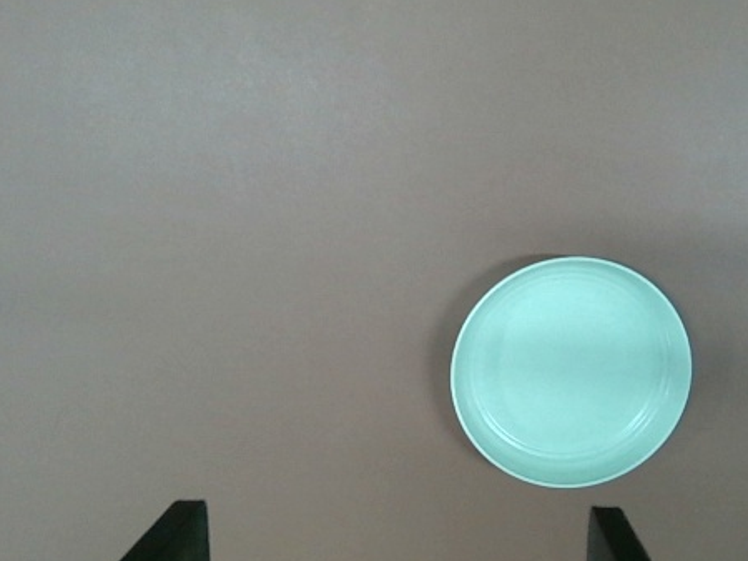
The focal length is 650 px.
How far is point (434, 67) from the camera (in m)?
0.51
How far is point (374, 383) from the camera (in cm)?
56.1
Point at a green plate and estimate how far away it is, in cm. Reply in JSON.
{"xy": [570, 367], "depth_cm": 55.4}
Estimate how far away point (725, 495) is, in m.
0.58
